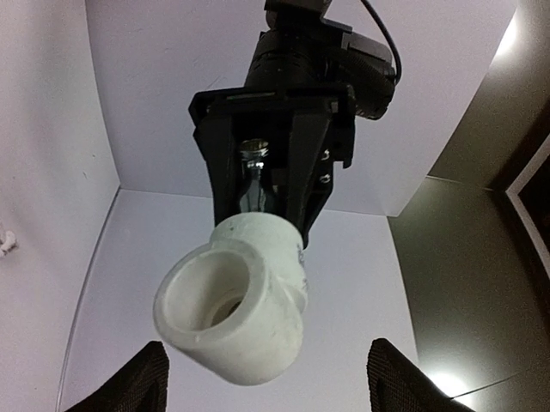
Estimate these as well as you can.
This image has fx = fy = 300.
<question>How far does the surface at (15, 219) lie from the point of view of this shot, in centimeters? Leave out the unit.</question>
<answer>36</answer>
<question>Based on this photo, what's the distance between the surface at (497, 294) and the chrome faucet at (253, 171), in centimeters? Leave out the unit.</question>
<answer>123</answer>
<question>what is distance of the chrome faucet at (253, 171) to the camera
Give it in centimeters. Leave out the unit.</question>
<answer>15</answer>
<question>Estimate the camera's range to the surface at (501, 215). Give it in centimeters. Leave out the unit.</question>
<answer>123</answer>
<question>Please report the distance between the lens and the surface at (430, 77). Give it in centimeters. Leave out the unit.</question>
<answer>60</answer>
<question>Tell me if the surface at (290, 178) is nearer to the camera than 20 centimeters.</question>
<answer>Yes.</answer>
